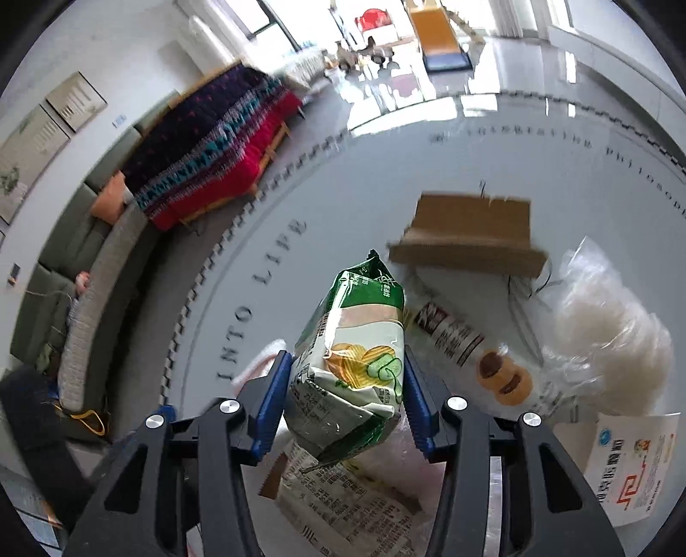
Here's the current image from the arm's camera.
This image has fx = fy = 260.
Is the spot at pixel 452,98 nearer to the camera than the spot at pixel 362,240, or the other way round? Tell me briefly.
Answer:
It looks like the spot at pixel 362,240 is nearer.
In three-dimensional space, how far apart are the spot at pixel 362,95 and the spot at pixel 362,240? Tell me briefly.
Answer:
Around 180.9 centimetres, point to point.
What's the camera depth reading for the spot at pixel 457,260? Tell me briefly.
Answer:
Its depth is about 15.4 centimetres.
300 centimetres — is the spot at pixel 313,68 closer than that to the camera?
Answer:
yes
Please compute the straight-line distance between the spot at pixel 457,260 and the spot at pixel 428,404. Tell me briefly.
Answer:
Just about 10.6 centimetres.
Identify whichever of the spot at pixel 362,95 and the spot at pixel 428,404 lies farther from the camera. Tell me briefly.
Answer:
It would be the spot at pixel 362,95.
What depth does the camera see the spot at pixel 500,160 at? Tell me briefly.
Answer:
20.0 centimetres, roughly.
